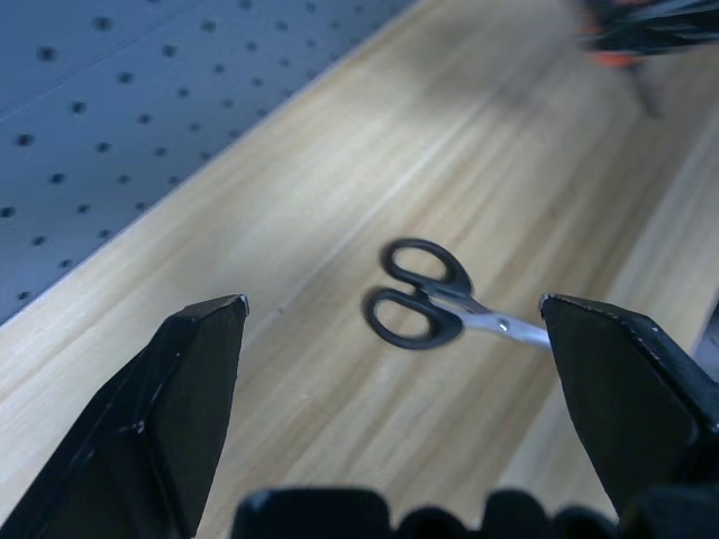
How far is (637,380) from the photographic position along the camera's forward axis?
7.1 centimetres

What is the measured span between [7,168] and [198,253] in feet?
0.30

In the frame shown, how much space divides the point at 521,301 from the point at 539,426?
0.07 metres

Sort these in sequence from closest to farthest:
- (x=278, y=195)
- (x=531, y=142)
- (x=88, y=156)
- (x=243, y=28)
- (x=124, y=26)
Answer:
(x=124, y=26)
(x=88, y=156)
(x=243, y=28)
(x=278, y=195)
(x=531, y=142)

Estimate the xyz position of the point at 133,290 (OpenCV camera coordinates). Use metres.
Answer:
(-0.119, 0.009, 0.232)

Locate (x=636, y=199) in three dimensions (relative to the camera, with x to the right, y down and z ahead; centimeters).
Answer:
(17.9, -4.8, 28.6)

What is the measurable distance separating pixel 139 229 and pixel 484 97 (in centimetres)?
24.4

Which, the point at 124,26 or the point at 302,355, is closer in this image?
the point at 124,26

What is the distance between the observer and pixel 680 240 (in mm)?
274

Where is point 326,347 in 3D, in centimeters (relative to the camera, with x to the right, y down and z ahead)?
(-1.7, 3.8, 22.8)

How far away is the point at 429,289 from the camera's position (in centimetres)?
24.3

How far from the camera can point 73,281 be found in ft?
0.76

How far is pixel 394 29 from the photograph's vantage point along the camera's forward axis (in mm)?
338

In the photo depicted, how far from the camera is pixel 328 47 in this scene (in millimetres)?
298

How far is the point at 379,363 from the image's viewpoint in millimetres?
227

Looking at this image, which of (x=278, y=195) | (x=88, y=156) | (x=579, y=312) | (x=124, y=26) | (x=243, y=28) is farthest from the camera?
(x=278, y=195)

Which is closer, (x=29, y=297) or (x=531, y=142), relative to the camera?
(x=29, y=297)

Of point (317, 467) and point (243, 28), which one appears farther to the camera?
point (243, 28)

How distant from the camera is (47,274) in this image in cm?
22.3

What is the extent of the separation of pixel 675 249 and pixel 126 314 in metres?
0.32

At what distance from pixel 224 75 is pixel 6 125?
0.353ft

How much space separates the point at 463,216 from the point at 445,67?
5.08 inches

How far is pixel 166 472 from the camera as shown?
2.56 inches
